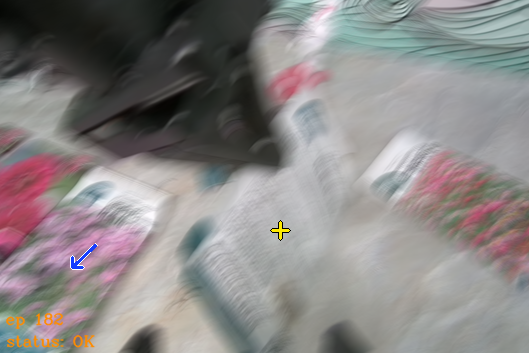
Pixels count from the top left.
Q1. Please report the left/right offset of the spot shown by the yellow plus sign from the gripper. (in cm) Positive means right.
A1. +2.6

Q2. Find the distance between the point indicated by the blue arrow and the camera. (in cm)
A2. 27.2

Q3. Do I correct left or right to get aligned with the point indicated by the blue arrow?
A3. left

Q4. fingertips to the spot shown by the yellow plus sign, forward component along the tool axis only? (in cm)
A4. 8.0

